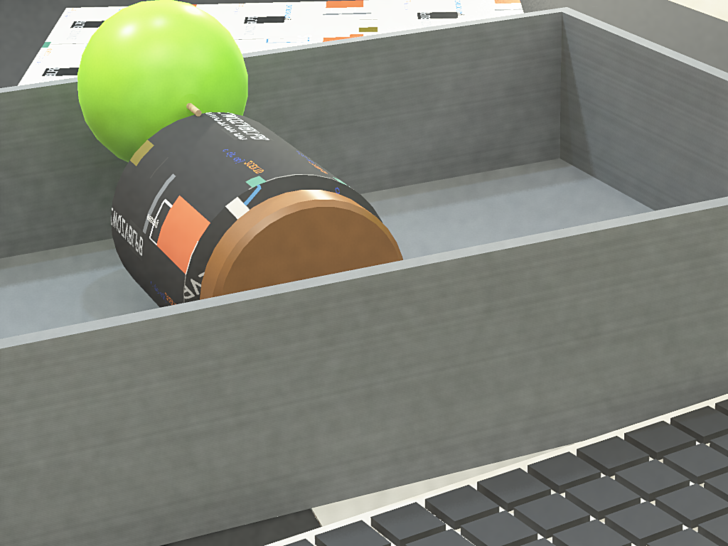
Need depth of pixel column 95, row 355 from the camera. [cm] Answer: 52.9 cm
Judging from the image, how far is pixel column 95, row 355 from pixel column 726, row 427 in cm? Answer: 20.3 cm
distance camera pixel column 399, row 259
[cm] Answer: 63.3 cm
